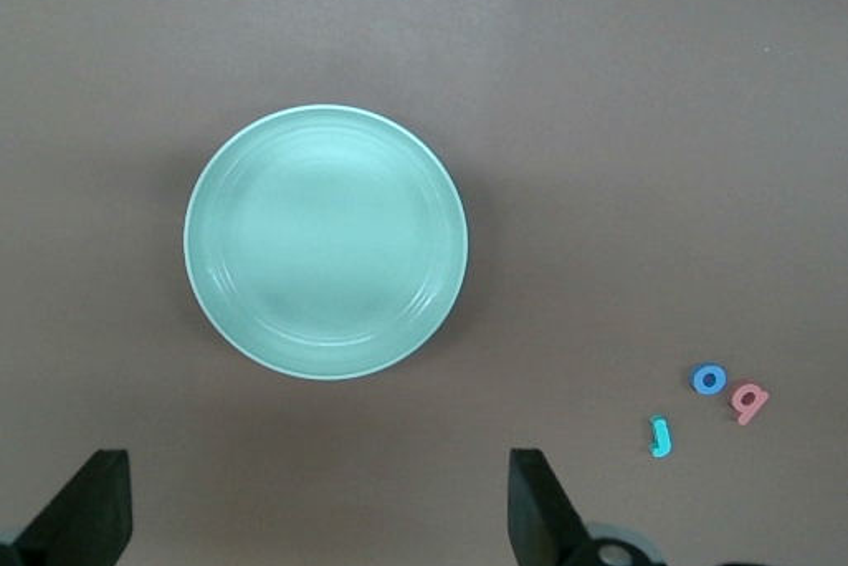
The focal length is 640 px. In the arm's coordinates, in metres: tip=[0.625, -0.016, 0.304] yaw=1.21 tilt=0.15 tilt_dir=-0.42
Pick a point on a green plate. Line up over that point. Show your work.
Green plate: pixel (326, 225)
Going straight down, the gripper lands at: (351, 204)
Gap right in the picture ≈ -0.019 m
Gap up in the picture ≈ -0.016 m
Picture right, in the arm's axes = (cos(yaw), sin(yaw)) = (cos(1.21), sin(1.21)) = (0.353, 0.936)
Picture up, in the arm's axes = (-sin(yaw), cos(yaw)) = (-0.936, 0.353)
Move = gap right · picture right + gap up · picture up = -0.019 · (0.353, 0.936) + (-0.016) · (-0.936, 0.353) = (0.008, -0.023) m
Target = tip + move = (0.625, -0.016) + (0.008, -0.023) = (0.633, -0.039) m
Distance to move = √(0.008² + (-0.023)²) = 0.024 m
Lined up to begin with (within 0.02 m)? 0.024 ≥ 0.02, so no
